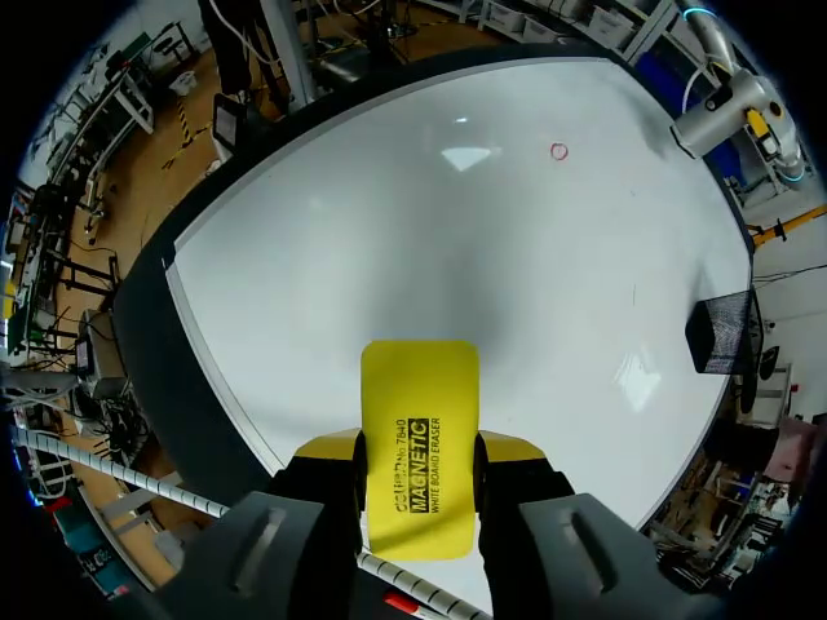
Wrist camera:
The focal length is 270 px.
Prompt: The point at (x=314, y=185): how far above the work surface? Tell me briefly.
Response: Its height is 0 mm.

